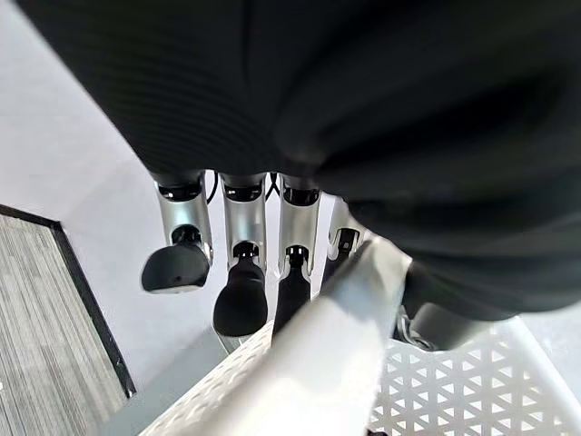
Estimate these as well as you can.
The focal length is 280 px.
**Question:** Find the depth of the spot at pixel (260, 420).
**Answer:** 66 millimeters

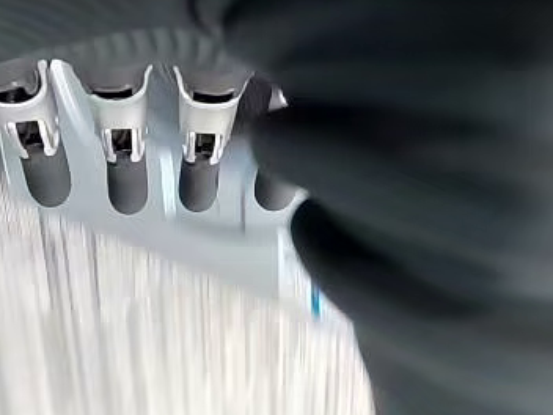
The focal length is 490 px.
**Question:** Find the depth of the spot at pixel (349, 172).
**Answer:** 72 millimeters

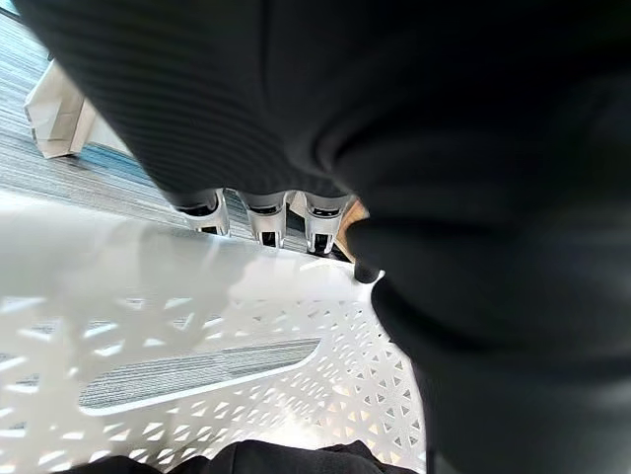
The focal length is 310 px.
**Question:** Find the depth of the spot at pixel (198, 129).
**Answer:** 69 millimeters

